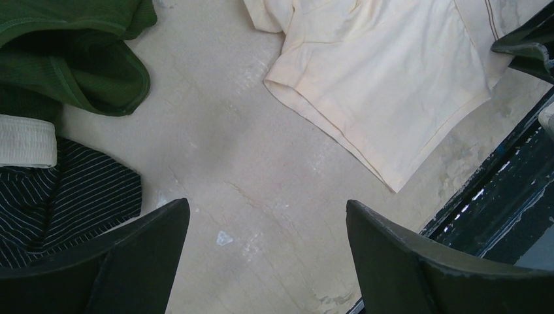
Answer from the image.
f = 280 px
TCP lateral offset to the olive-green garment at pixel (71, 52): 158 mm to the left
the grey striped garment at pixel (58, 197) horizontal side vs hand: left
